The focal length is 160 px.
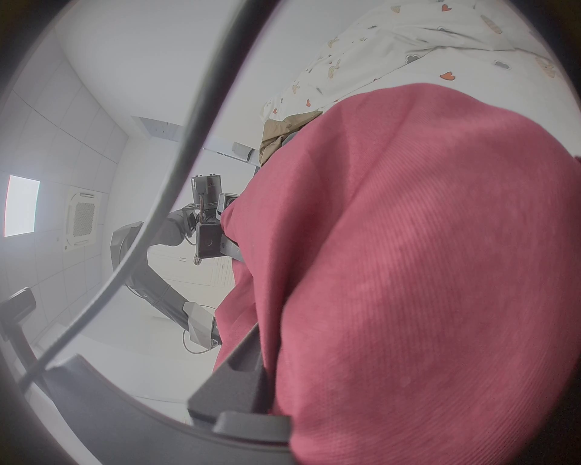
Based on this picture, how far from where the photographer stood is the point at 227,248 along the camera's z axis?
20.2 cm

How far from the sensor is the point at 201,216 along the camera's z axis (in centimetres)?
25.7

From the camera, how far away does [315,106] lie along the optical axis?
635mm

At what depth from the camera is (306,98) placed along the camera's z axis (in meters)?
0.691

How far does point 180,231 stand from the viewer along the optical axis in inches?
10.25

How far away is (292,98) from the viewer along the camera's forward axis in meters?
0.785

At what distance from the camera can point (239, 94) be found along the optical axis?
108.6 centimetres

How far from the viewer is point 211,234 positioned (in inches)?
8.18

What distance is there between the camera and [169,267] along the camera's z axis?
2240mm

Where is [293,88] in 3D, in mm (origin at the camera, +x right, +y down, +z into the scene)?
(18, -901, 761)
